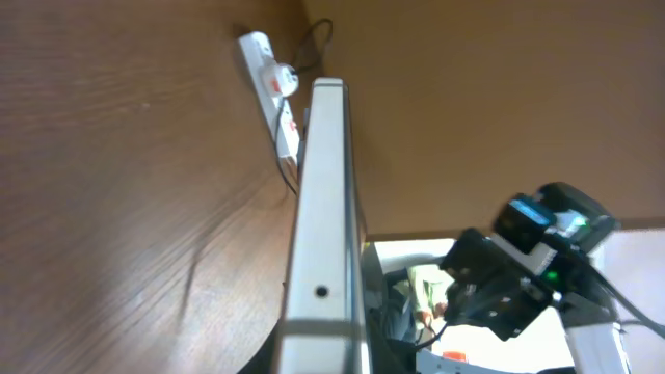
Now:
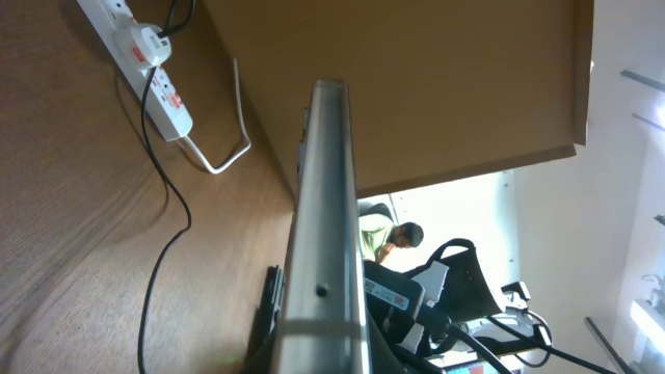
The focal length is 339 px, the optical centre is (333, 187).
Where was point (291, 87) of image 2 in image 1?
[381, 127]
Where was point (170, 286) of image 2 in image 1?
[267, 275]
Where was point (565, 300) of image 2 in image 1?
out of view
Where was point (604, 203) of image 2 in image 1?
out of view
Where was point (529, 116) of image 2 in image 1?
[624, 179]
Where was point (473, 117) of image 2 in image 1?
[559, 173]
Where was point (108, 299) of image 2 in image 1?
[228, 271]
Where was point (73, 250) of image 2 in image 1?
[213, 226]
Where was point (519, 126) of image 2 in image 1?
[611, 187]
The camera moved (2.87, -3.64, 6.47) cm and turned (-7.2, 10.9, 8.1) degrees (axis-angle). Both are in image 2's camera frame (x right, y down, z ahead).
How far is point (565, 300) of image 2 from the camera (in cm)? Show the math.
In image 1: out of view, so can't triangulate
Depth ~ 360.5 cm
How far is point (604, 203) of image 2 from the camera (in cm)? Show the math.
In image 1: out of view, so can't triangulate
Depth ~ 300.1 cm
